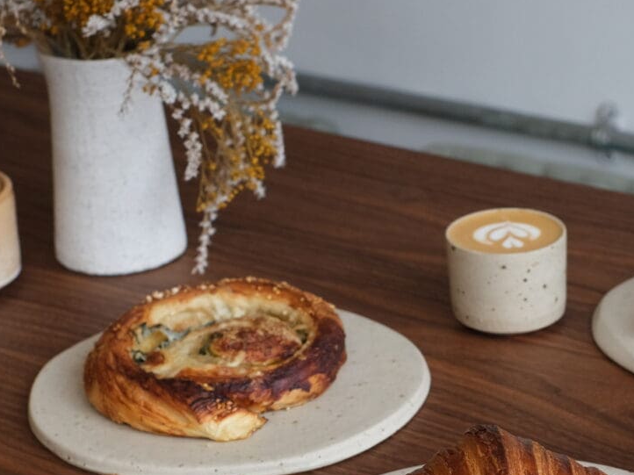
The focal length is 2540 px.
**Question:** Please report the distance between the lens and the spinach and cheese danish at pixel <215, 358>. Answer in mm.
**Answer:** Depth: 1377 millimetres.

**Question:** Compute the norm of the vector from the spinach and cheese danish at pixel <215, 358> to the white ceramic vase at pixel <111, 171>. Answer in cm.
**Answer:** They're about 20 centimetres apart.

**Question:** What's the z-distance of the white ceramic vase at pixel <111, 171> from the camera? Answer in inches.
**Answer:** 60 inches from the camera.

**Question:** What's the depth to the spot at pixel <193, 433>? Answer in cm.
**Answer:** 133 centimetres or so.

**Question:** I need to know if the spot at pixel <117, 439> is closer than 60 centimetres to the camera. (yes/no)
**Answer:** no

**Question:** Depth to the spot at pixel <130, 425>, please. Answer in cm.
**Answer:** 135 centimetres from the camera.

